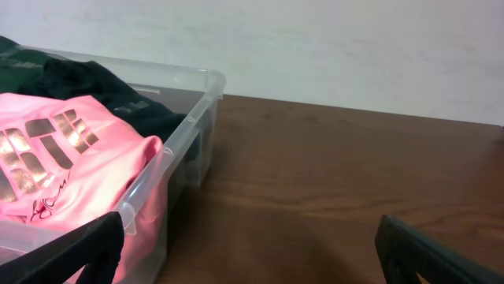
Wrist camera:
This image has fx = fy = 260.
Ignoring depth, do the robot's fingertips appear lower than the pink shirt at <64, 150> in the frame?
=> Yes.
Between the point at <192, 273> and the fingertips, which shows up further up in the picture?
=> The fingertips are further up in the picture.
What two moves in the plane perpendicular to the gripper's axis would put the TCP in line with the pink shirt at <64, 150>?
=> Go 15.5 cm to the left and 2.3 cm down.
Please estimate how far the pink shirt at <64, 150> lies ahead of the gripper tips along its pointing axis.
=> Close to 11.5 cm.
